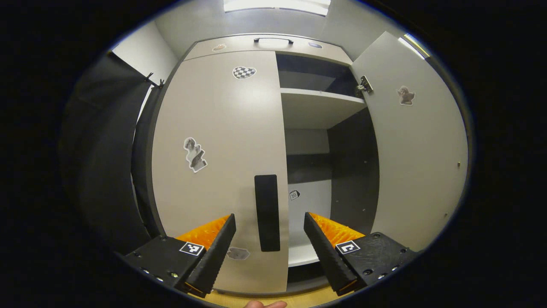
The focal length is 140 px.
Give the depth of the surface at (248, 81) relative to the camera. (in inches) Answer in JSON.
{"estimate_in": 8.2}
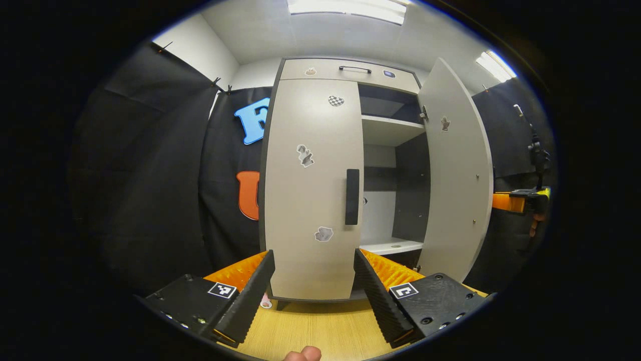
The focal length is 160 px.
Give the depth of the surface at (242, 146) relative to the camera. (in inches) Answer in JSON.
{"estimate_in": 31.9}
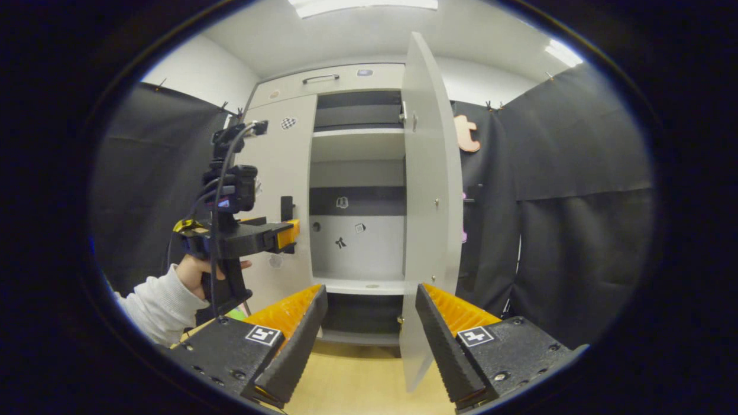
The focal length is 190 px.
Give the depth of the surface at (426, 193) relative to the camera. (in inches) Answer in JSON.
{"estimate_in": 9.8}
